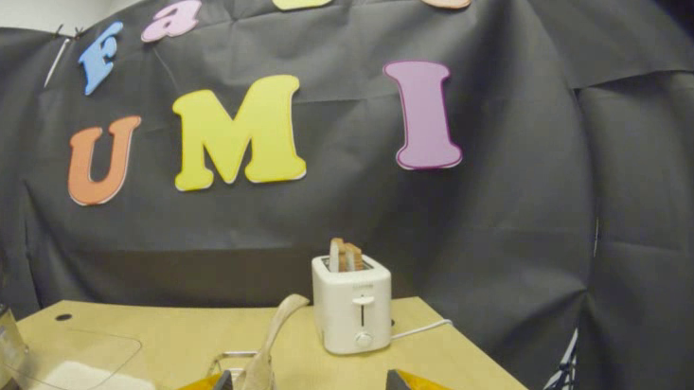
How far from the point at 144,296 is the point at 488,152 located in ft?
3.398

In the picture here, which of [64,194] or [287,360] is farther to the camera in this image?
[64,194]

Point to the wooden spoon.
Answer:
(274,334)

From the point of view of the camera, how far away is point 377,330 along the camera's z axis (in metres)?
0.485

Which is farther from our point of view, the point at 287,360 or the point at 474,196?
the point at 474,196

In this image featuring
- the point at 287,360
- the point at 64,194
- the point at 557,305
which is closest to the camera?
the point at 287,360

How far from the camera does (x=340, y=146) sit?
0.743 meters

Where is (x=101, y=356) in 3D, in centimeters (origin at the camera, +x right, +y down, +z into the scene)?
(-48.3, 33.4, 39.0)

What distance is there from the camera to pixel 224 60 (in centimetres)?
78.5

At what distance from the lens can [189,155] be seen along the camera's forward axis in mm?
758

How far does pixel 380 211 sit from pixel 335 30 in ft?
1.915

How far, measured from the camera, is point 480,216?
28.05 inches

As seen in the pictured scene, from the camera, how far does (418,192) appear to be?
28.93 inches

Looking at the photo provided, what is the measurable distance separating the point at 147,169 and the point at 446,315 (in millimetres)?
929

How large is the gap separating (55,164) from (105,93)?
1.131ft

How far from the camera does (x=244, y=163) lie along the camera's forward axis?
2.463ft

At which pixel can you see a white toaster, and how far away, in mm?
[352,301], 482 mm

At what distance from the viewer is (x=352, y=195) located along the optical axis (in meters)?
0.736

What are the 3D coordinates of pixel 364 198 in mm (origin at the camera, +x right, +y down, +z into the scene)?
(43, 7, 736)
